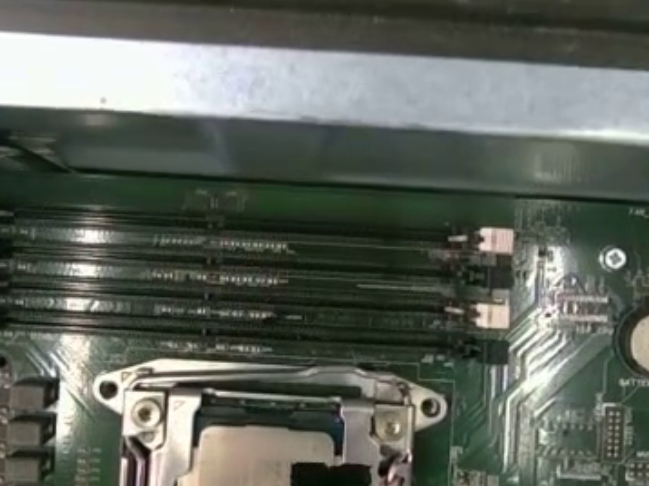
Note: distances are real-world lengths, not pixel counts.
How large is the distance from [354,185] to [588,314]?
8.0cm

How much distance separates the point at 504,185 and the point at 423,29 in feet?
0.454

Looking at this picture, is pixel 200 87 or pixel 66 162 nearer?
pixel 200 87

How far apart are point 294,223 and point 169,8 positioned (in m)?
0.149

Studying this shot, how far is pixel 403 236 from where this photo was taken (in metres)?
0.212

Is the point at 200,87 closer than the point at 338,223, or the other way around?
the point at 200,87

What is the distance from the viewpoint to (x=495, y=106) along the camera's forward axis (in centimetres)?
6.5

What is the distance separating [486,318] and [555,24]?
0.140m

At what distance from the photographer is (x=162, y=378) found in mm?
205

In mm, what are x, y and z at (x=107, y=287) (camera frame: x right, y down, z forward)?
(-63, 13, 207)

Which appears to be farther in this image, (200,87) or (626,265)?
(626,265)

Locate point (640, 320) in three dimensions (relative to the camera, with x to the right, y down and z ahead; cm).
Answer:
(9.1, 2.2, 21.3)

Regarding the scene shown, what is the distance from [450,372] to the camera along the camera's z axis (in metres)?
0.215

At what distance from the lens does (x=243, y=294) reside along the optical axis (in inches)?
8.23

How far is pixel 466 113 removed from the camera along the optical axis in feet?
0.211

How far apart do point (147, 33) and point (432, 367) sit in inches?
6.62

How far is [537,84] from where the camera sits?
6.5 cm

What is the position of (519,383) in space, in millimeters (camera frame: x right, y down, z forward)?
(57, 41, 216)

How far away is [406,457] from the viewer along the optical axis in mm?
208

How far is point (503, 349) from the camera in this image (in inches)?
7.80
